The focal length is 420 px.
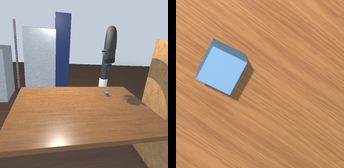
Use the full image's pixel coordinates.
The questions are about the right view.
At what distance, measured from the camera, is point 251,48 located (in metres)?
0.325

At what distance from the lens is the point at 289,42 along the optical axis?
326 mm

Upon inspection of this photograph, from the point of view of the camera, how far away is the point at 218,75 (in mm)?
300

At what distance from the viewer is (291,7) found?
1.042 feet

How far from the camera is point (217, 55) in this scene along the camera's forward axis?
295 millimetres

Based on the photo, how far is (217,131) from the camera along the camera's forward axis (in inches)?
13.52

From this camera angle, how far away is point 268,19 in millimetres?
319
